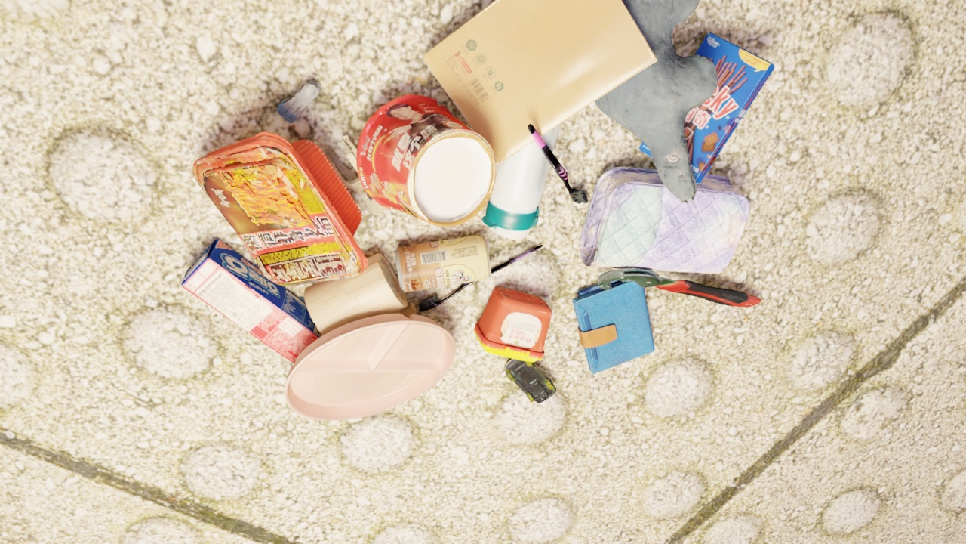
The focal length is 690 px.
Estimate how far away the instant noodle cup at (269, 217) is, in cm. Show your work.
Endpoints: (241, 140), (335, 279)
True size ≈ 19.0 cm
Size in the image = √((335 − 241)² + (279 − 140)²) = 168 px
Depth = focal length × true size / size in the image = 690 × 19.0 / 168 = 78.0 cm
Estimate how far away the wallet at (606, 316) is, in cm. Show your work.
Endpoints: (594, 284), (613, 366)
True size ≈ 11.9 cm
Size in the image = √((613 − 594)² + (366 − 284)²) = 84 px
Depth = focal length × true size / size in the image = 690 × 11.9 / 84 = 97.8 cm
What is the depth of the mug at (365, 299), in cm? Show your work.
Endpoints: (313, 322), (398, 280)
True size ≈ 12.1 cm
Size in the image = √((398 − 313)² + (322 − 280)²) = 95 px
Depth = focal length × true size / size in the image = 690 × 12.1 / 95 = 87.9 cm
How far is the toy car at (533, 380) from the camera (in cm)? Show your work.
Endpoints: (510, 359), (548, 398)
True size ≈ 7.9 cm
Size in the image = √((548 − 510)² + (398 − 359)²) = 54 px
Depth = focal length × true size / size in the image = 690 × 7.9 / 54 = 100.9 cm
